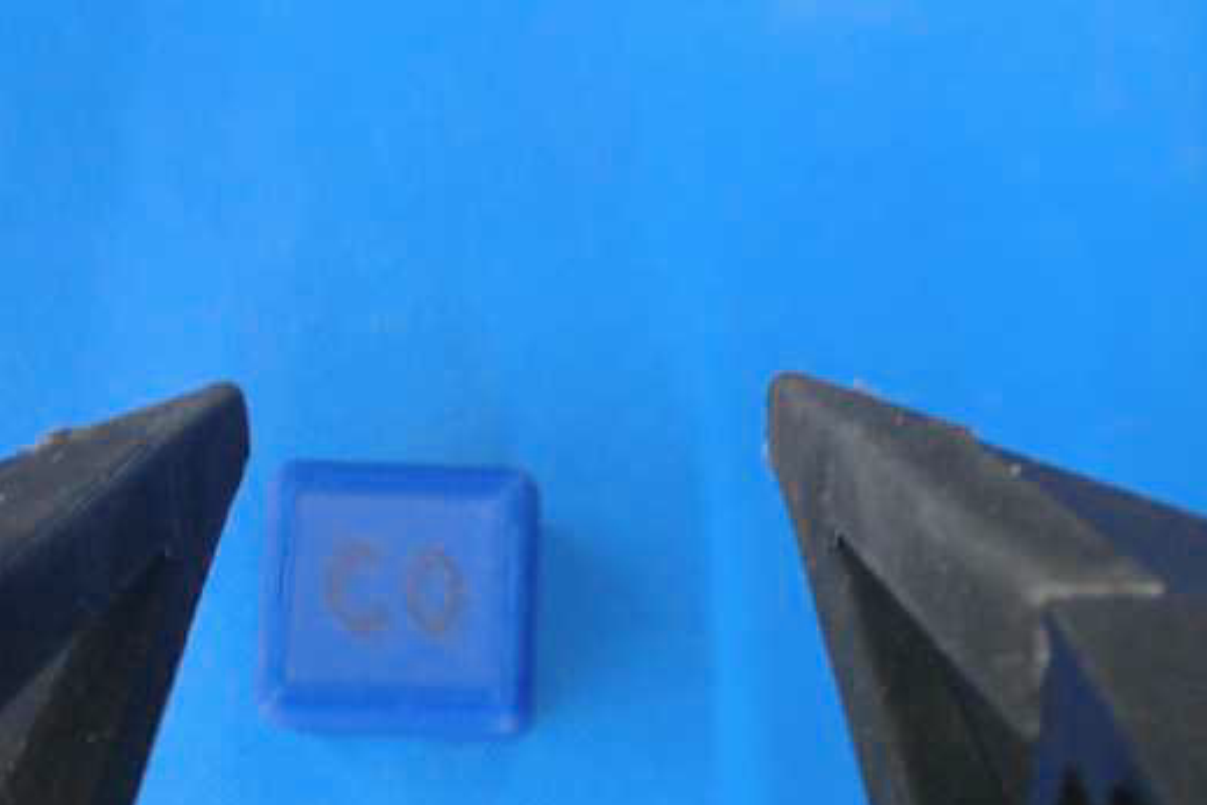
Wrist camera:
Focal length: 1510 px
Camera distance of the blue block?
Roughly 22.2 centimeters

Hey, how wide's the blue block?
Roughly 3.9 centimeters

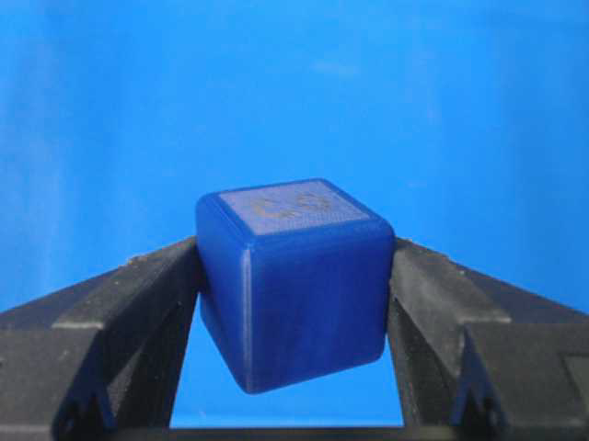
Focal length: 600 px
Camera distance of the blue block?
Roughly 13.3 centimeters

